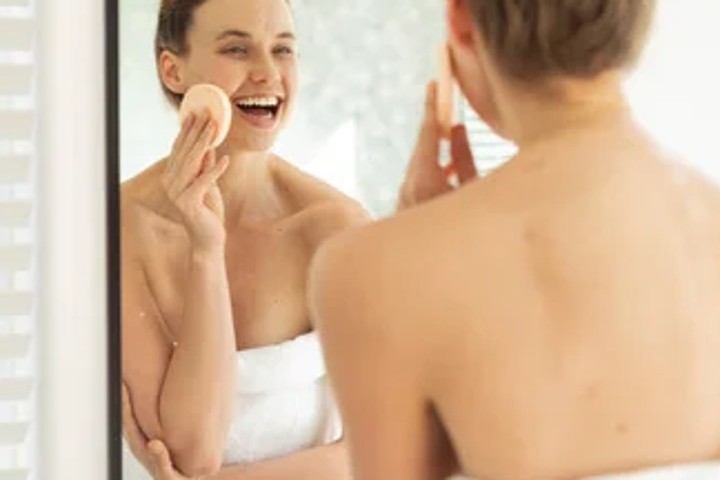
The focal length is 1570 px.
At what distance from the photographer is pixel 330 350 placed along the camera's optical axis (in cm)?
116

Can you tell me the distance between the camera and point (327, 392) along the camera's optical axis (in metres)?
1.88

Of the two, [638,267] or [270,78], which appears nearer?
[638,267]

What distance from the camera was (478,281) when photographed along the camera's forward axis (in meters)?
1.08

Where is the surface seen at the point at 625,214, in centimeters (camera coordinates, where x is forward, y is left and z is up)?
(110, -19, 2)

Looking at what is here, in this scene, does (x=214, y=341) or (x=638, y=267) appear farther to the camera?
(x=214, y=341)

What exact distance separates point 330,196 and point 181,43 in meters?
0.26

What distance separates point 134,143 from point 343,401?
2.38ft

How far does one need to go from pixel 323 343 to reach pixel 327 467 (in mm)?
748

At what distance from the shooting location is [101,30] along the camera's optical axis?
1.81 meters

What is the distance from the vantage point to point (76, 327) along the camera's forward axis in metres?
1.81

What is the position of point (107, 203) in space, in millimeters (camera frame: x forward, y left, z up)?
(1808, 286, 42)

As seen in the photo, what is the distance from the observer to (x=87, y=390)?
181cm

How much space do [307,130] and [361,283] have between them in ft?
2.58

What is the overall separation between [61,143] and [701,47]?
866 mm

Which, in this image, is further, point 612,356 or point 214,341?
point 214,341

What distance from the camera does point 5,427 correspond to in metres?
1.77

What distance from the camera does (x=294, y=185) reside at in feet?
6.15

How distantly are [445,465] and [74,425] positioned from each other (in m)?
0.75

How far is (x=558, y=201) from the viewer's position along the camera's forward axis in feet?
3.60

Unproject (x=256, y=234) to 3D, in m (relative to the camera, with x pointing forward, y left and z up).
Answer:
(1.85, 0.12, 0.01)
